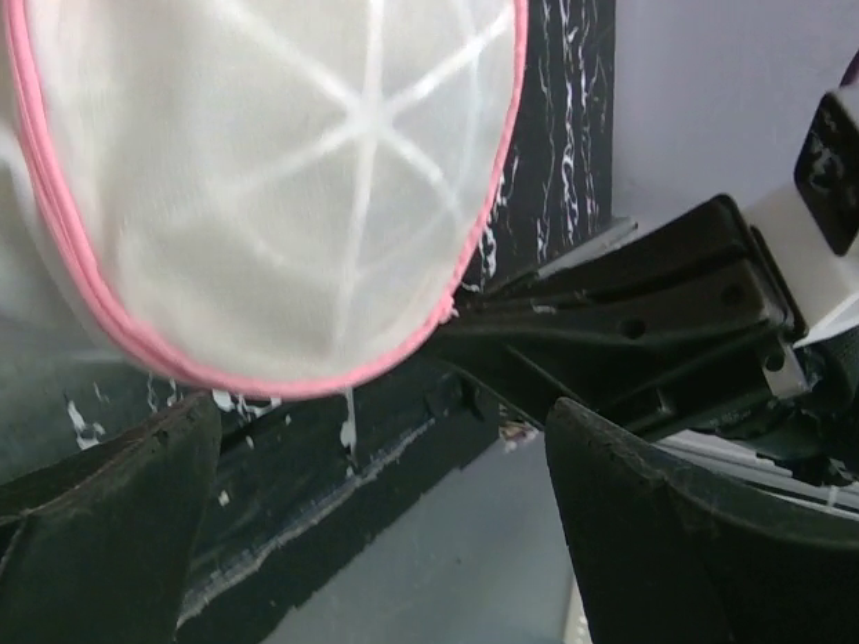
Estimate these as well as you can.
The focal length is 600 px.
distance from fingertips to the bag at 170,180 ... 0.071 meters
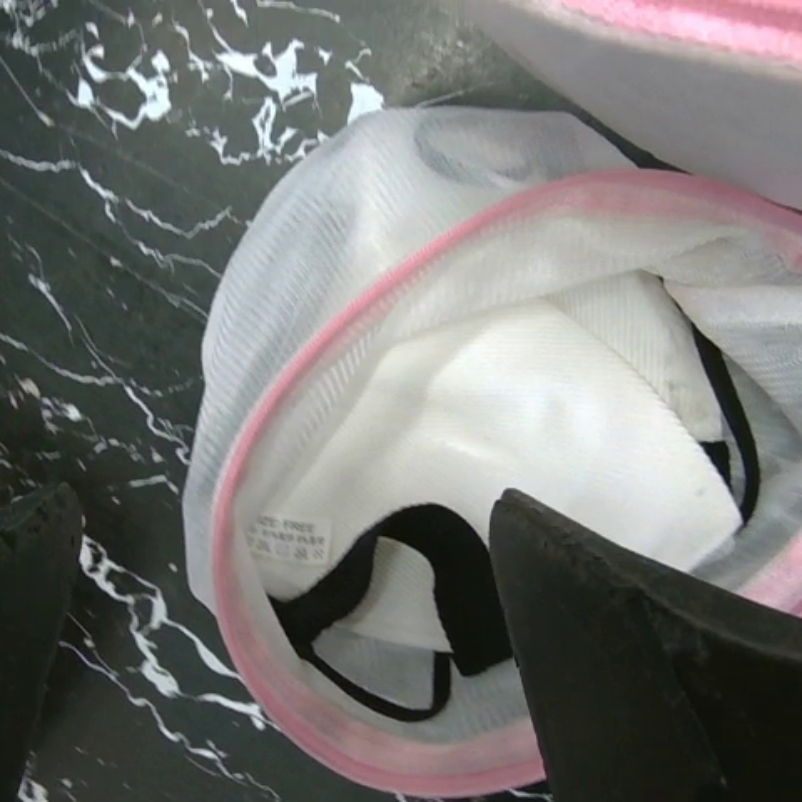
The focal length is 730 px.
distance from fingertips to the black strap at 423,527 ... 0.076 meters
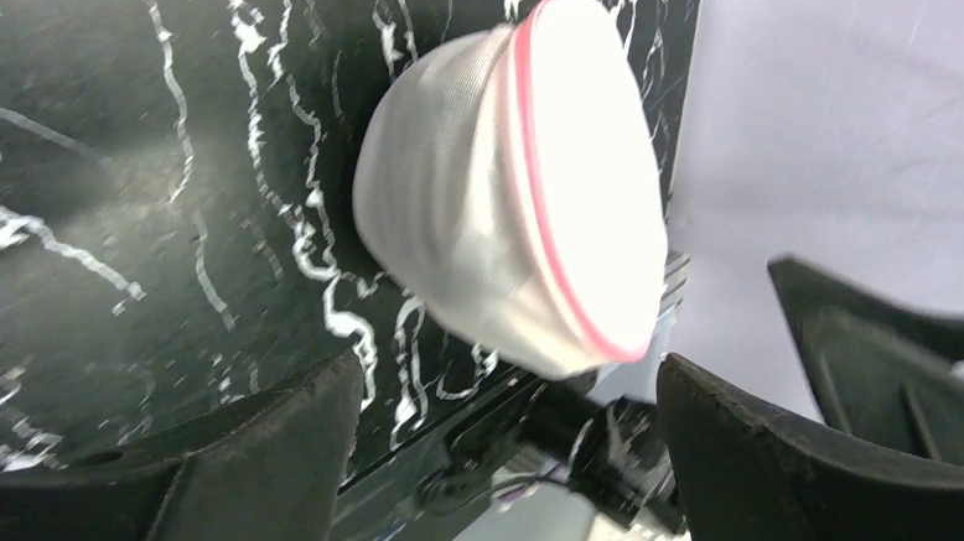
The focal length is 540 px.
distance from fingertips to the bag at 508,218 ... 0.058 meters
